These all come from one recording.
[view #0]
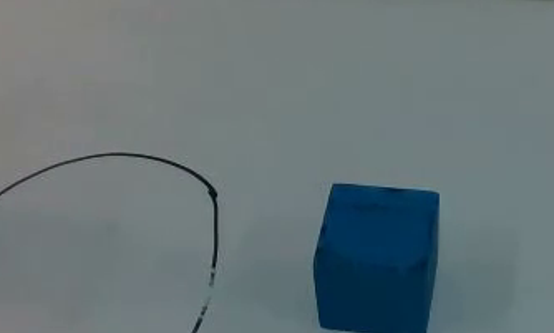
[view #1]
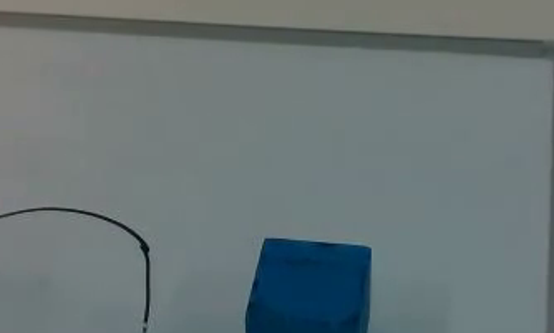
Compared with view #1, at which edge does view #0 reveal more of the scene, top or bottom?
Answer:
Bottom.
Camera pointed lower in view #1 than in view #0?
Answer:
No.
